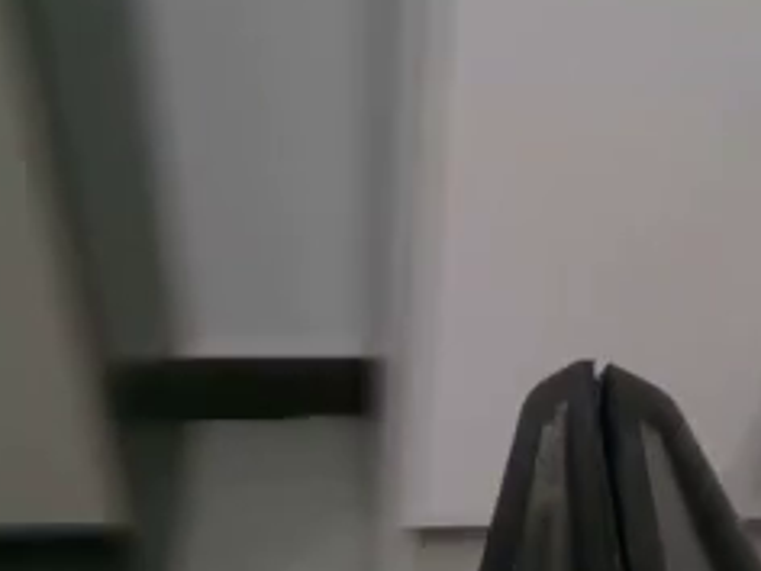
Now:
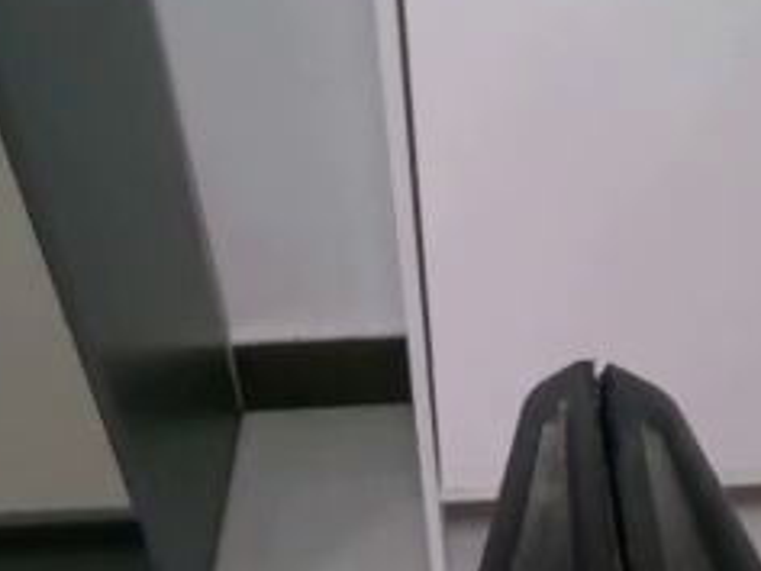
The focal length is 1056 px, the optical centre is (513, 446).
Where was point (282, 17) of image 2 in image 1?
[262, 61]
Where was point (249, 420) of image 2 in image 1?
[194, 428]
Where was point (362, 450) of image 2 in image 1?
[315, 462]
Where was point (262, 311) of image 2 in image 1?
[230, 328]
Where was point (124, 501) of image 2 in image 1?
[100, 516]
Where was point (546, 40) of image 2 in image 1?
[546, 169]
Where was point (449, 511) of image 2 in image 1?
[405, 539]
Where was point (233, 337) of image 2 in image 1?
[185, 350]
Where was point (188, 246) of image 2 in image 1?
[155, 268]
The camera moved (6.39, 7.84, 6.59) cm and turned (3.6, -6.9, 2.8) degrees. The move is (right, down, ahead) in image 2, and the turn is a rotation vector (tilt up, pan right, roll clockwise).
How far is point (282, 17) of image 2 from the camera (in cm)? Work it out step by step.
Same point in image 1: (262, 61)
Lens distortion: small
Without the rotation = (262, 61) rotated by (-3.6, 6.9, -2.8) degrees = (381, 151)
Parallax in y = 151 - 17 = 134 px
Pixels from centre = 151 - 446 = -295 px
Depth = (focal length * move down - pixels from centre * move ahead) / parallax = (1056 * 7.84 - (-295) * 6.59) / 134 = (8279.04 - (-1944.05)) / 134 = 10223.09 / 134 = 76.3 cm
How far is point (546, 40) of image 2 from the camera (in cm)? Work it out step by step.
Same point in image 1: (546, 169)
Lens distortion: small
Without the rotation = (546, 169) rotated by (-3.6, 6.9, -2.8) degrees = (661, 232)
Parallax in y = 232 - 40 = 192 px
Pixels from centre = 232 - 446 = -214 px
Depth = (focal length * move down - pixels from centre * move ahead) / parallax = (1056 * 7.84 - (-214) * 6.59) / 192 = (8279.04 - (-1410.26)) / 192 = 9689.3 / 192 = 50.5 cm
